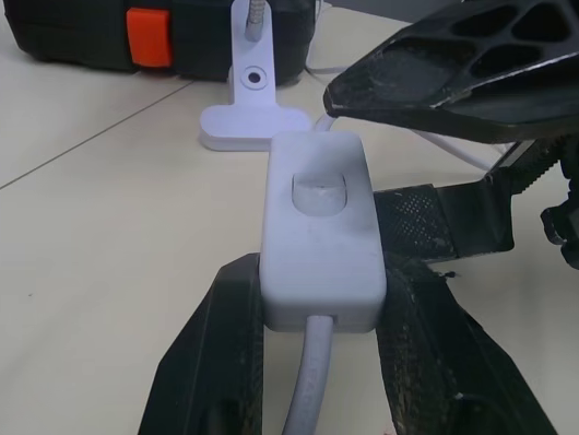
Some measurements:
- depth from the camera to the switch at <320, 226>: 3 in.
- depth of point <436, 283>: 3 in.
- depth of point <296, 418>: 3 in.
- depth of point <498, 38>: 3 in.
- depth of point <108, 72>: 14 in.
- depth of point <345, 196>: 4 in.
